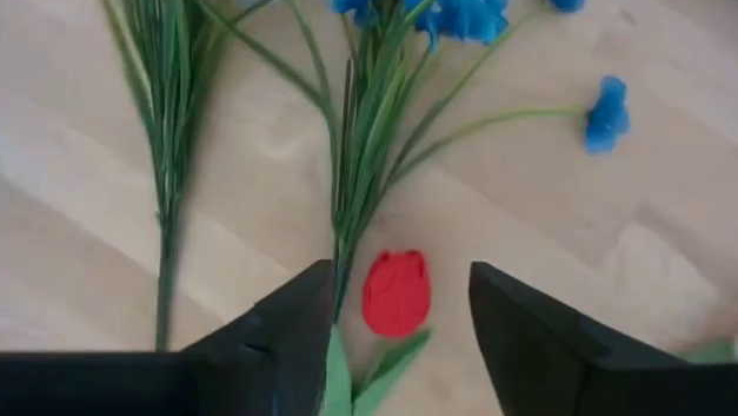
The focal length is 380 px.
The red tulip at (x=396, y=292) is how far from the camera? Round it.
I'd estimate 19 cm.

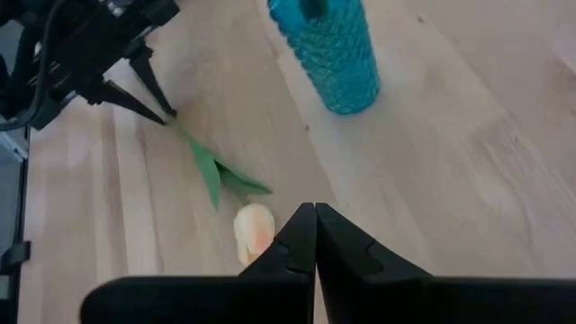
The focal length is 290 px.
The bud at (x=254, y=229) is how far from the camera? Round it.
I'd estimate 26 cm.

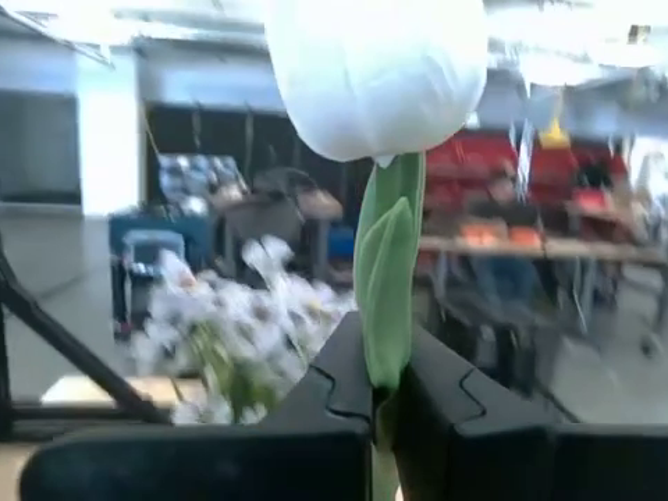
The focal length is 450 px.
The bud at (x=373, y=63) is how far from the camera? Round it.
I'd estimate 7 cm.

